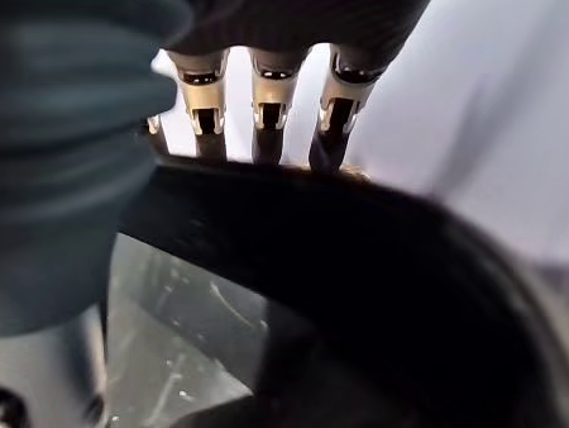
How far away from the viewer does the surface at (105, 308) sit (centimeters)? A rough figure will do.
It's roughly 7 cm from the lens.

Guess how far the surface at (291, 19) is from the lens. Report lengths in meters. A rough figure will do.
Estimated at 0.08 m.

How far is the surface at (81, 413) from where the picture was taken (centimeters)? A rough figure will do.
Maybe 8 cm.

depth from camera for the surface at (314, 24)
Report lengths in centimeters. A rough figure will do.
Approximately 8 cm.

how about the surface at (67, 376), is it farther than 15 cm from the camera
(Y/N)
N.

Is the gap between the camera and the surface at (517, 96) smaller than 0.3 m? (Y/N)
Y.

